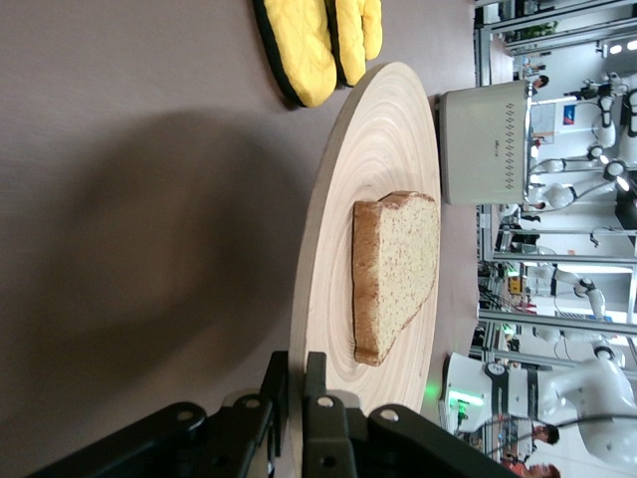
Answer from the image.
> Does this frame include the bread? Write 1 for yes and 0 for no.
1
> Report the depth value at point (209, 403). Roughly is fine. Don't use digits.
Ten inches.
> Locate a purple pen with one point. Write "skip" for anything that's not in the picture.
skip
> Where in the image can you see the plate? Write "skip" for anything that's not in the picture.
(382, 160)
